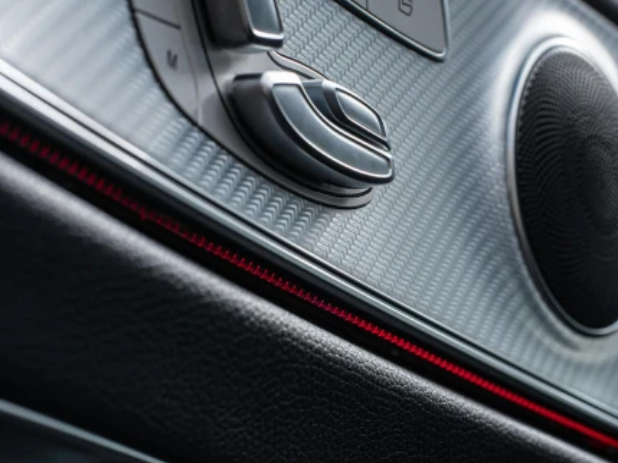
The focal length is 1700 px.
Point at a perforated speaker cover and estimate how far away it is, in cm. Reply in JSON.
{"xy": [578, 191], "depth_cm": 49.6}
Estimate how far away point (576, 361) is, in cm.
48.8
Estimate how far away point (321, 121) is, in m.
0.40
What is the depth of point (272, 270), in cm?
39.2
